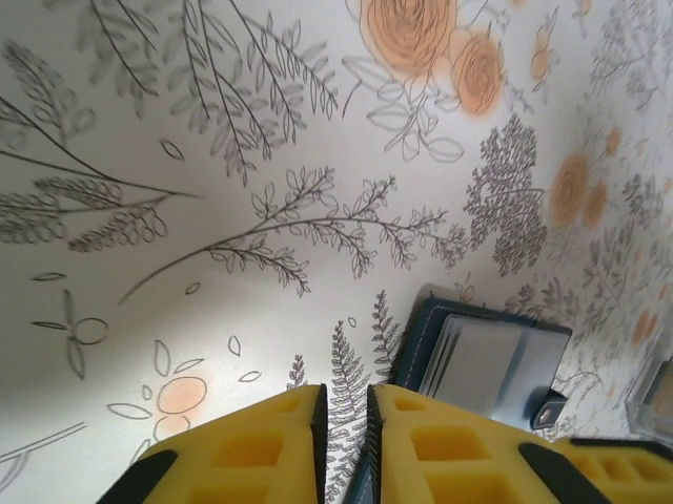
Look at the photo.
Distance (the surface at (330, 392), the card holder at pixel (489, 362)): 8 centimeters
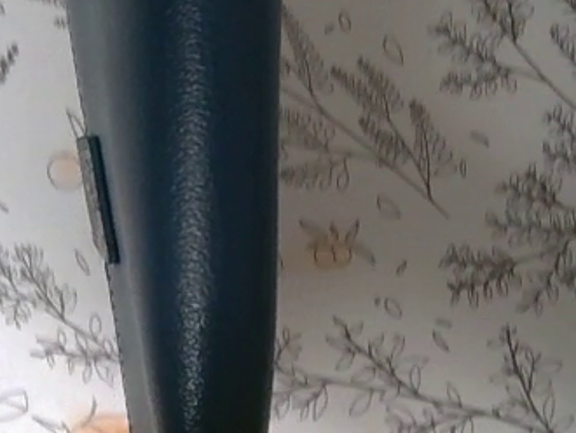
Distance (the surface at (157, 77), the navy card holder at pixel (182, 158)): 1 centimeter
